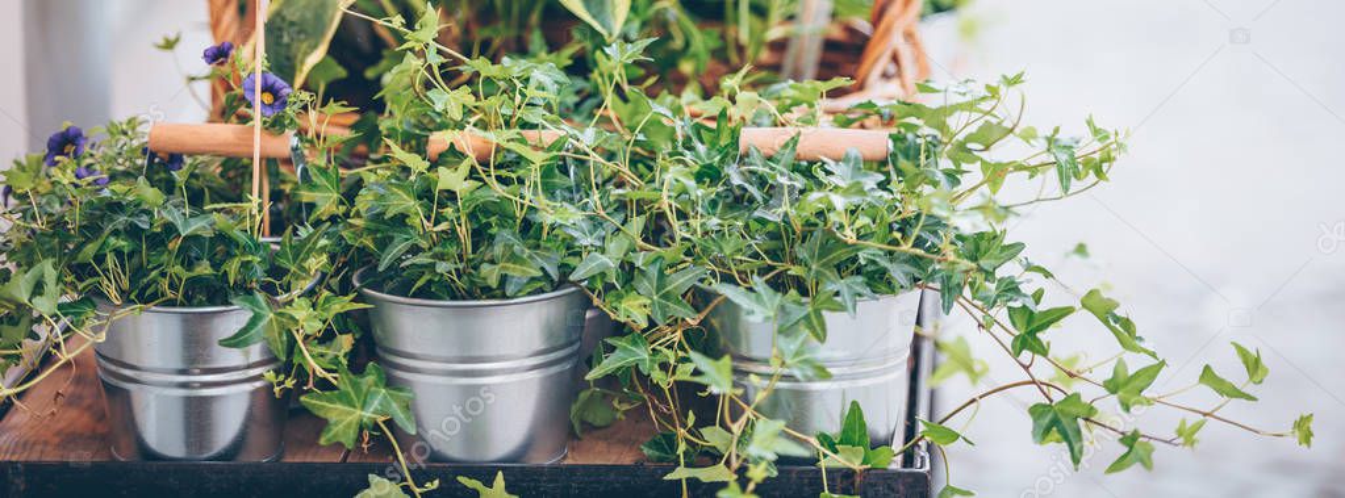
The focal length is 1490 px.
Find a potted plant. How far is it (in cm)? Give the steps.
Pixel: (475, 255)
Opposite edges: (430, 16), (495, 460)
Size in the image = √((495 − 430)² + (460 − 16)²) = 449 px
Physical size ≈ 25.2 cm
Distance from the camera = focal length × physical size / size in the image = 1490 × 25.2 / 449 = 83.6 cm
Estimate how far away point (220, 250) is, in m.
0.854
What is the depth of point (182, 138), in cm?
92.2
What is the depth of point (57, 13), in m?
1.146
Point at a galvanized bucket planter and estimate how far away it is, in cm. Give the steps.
Pixel: (484, 372)
Opposite edges: (374, 337), (573, 398)
Size in the image = √((573 − 374)² + (398 − 337)²) = 208 px
Physical size ≈ 11.7 cm
Distance from the camera = focal length × physical size / size in the image = 1490 × 11.7 / 208 = 83.8 cm
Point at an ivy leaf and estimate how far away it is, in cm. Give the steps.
Pixel: (359, 405)
Opposite edges: (304, 406), (410, 398)
Size in the image = √((410 − 304)² + (406 − 398)²) = 106 px
Physical size ≈ 5.7 cm
Distance from the camera = focal length × physical size / size in the image = 1490 × 5.7 / 106 = 80.1 cm
